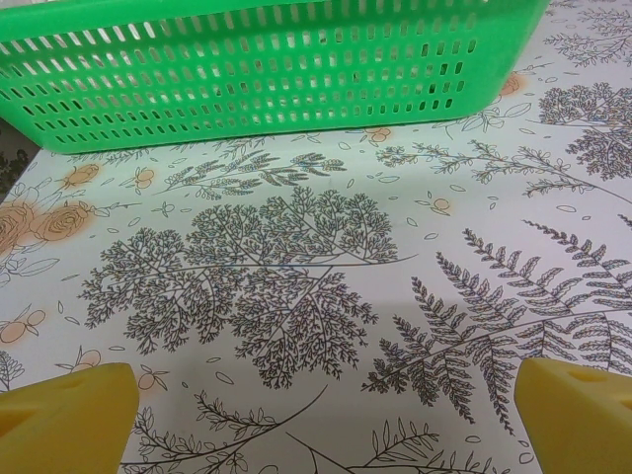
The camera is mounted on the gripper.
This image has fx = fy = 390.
[INFO] far object the spot at pixel x=530, y=321 vs the spot at pixel x=39, y=176: The spot at pixel x=39, y=176.
[INFO] the spot at pixel x=136, y=229 z distance from camera: 21.0 cm.
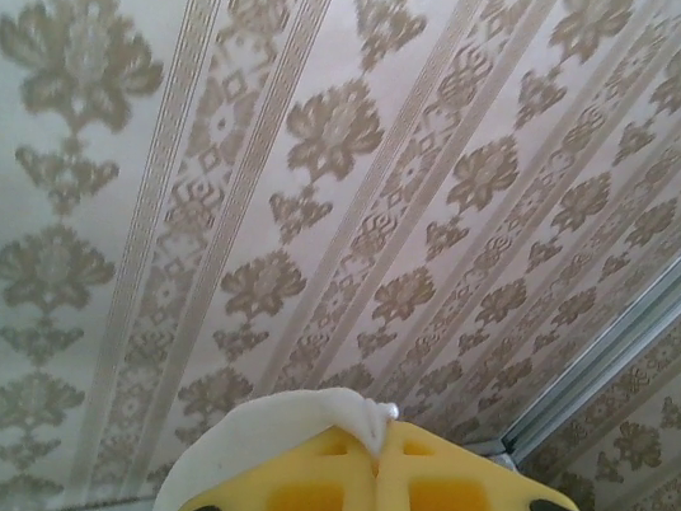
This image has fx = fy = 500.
[INFO] far object the spot at pixel x=197, y=143 vs the spot at pixel x=449, y=379: The spot at pixel x=449, y=379.
[INFO] the spot at pixel x=71, y=448 z distance from camera: 43.0 cm.
